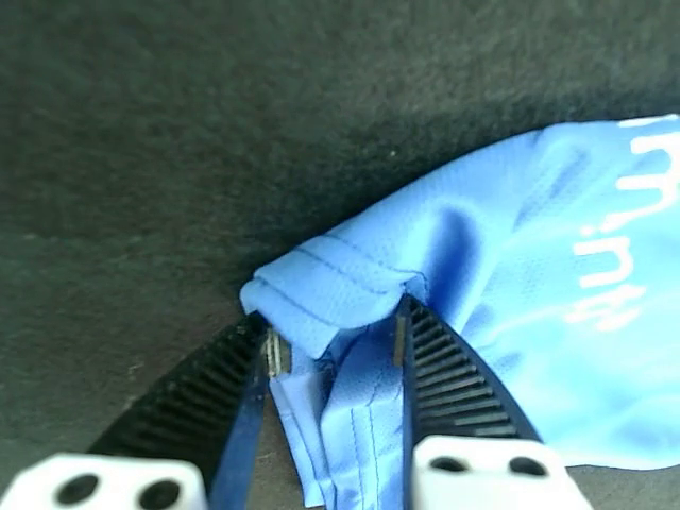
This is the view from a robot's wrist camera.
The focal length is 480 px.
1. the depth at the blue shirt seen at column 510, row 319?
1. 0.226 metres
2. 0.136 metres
2.
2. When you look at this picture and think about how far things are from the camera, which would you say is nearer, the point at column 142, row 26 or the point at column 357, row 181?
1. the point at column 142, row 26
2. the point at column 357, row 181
1.
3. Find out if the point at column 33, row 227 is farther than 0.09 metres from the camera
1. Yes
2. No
1.
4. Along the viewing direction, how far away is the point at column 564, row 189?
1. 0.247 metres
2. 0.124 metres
2.
